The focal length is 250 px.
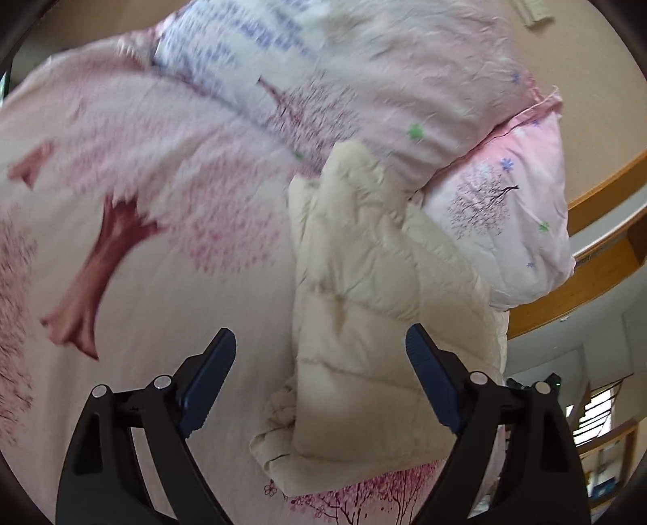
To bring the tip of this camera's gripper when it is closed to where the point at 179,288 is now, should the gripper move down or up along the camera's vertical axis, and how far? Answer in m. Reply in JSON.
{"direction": "up", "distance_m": 0.021}

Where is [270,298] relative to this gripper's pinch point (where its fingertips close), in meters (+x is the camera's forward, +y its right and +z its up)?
(0.034, -0.034, 0.011)

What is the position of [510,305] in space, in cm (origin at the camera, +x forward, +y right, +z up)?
(50.5, 49.2, -10.9)

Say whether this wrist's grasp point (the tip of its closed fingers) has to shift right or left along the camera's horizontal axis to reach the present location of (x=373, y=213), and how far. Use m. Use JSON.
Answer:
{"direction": "right", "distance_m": 0.041}

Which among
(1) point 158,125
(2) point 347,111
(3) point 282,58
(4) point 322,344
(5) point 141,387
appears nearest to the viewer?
(5) point 141,387

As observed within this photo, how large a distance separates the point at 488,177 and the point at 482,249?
13.4cm

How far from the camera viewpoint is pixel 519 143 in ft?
0.87

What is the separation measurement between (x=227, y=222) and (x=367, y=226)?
102mm

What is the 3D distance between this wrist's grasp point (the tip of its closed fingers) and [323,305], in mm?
14

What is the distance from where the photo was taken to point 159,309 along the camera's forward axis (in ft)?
0.36

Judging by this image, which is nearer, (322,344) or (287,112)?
(322,344)

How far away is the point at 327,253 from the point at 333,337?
0.05 meters

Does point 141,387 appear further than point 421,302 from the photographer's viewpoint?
No

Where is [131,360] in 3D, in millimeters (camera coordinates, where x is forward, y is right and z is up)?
(87, -92, -47)

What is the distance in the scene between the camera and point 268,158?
0.23m

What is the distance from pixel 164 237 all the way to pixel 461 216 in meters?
0.40

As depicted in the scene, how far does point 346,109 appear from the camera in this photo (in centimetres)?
21.4

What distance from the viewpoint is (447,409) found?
2.54 inches

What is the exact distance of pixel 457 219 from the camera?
1.183 feet

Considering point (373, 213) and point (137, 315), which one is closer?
point (137, 315)

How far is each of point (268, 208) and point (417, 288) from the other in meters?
0.14

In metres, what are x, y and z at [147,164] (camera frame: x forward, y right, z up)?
(0.132, -0.122, 0.070)

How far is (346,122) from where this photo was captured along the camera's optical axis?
0.730ft

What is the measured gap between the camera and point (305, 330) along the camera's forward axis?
0.13m

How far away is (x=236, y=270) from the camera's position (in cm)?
15.6

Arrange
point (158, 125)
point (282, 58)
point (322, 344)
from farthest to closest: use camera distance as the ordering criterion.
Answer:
point (282, 58), point (158, 125), point (322, 344)

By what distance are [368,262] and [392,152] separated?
16.0 centimetres
